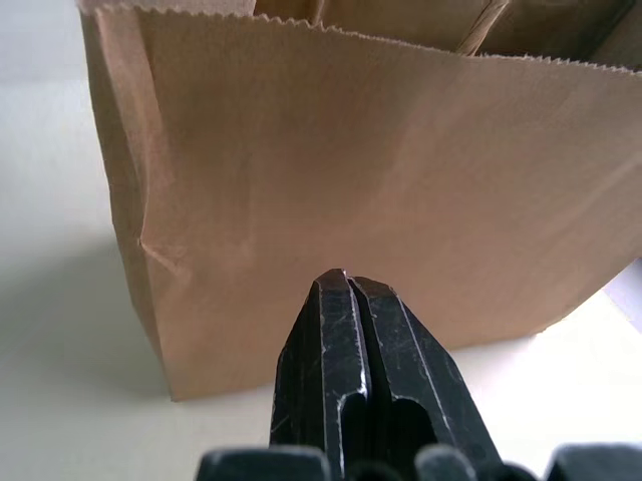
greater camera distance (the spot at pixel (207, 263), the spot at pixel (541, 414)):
spot at pixel (541, 414)
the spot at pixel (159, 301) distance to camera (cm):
11
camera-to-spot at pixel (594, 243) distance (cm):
15
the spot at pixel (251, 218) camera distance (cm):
10
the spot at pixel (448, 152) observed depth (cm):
10
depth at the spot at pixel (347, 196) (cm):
10
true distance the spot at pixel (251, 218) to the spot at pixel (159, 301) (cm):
4
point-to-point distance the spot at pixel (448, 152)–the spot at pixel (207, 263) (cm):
7
